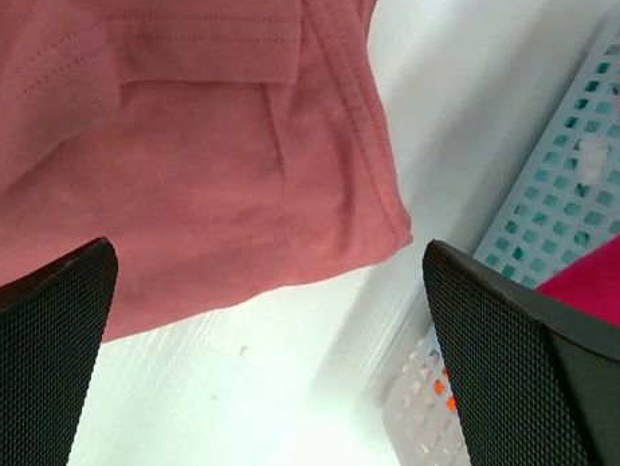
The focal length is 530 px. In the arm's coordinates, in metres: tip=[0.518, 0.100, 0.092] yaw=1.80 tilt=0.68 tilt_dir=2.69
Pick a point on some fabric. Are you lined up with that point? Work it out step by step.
Fabric: at (114, 50)
Spot straight below the gripper: (198, 182)
Error right in the image ≈ -0.026 m
Error up in the image ≈ 0.049 m
Image right, in the arm's axes = (cos(yaw), sin(yaw)) = (cos(1.80), sin(1.80)) = (-0.227, 0.974)
Image up, in the arm's axes = (-sin(yaw), cos(yaw)) = (-0.974, -0.227)
Move = error right × image right + error up × image up = -0.026 × (-0.227, 0.974) + 0.049 × (-0.974, -0.227) = (-0.042, -0.036) m
New position = tip + move = (0.518, 0.100) + (-0.042, -0.036) = (0.476, 0.064) m
Length of the move = √((-0.042)² + (-0.036)²) = 0.055 m
Lined up (within 0.02 m)? 0.055 ≥ 0.02, so no
